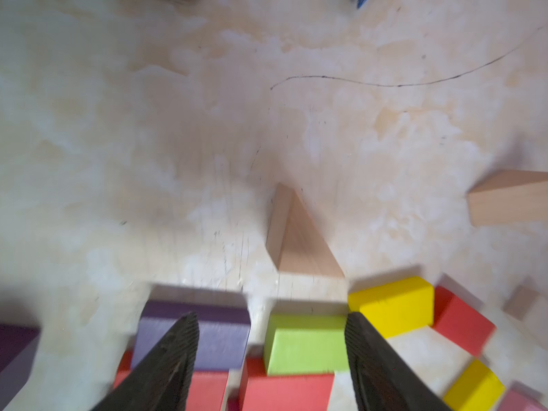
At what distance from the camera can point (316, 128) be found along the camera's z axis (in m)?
0.141

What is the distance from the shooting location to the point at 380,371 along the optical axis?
0.228ft

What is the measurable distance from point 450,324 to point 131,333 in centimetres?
22.4

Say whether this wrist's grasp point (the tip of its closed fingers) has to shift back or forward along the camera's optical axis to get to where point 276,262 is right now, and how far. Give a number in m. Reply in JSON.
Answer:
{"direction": "forward", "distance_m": 0.023}

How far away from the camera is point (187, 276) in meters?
0.136

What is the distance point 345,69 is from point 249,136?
0.232ft

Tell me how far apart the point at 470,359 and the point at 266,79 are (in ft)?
0.941

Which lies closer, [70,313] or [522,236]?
[70,313]

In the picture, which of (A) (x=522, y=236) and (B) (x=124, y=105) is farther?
(A) (x=522, y=236)

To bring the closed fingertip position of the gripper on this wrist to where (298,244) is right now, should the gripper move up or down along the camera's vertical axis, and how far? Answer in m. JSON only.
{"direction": "up", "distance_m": 0.029}

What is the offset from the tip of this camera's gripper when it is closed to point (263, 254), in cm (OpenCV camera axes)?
(-0.4, -1.8, 5.0)

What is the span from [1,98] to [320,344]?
20.8 cm

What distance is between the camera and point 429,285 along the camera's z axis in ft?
0.561

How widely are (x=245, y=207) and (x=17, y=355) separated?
128 mm

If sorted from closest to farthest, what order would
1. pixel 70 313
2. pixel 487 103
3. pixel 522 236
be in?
pixel 70 313
pixel 487 103
pixel 522 236

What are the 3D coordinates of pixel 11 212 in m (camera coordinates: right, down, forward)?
(-0.128, 0.003, 0.108)

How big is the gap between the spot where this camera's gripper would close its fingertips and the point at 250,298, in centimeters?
5.5

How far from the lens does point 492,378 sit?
8.21 inches

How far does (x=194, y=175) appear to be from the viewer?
127 millimetres

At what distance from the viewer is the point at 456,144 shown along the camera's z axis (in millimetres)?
172

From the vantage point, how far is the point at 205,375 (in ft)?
0.441

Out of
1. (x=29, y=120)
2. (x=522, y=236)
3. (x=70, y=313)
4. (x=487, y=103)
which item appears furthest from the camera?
(x=522, y=236)

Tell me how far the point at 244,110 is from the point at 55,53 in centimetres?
9.0

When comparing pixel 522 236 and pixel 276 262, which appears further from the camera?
pixel 522 236

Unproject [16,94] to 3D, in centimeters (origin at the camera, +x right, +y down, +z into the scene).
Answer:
(-11.8, -4.8, 10.0)

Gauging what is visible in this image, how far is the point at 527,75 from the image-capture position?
0.584 feet

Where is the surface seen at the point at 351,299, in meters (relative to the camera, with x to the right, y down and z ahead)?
(0.055, 0.062, 0.167)
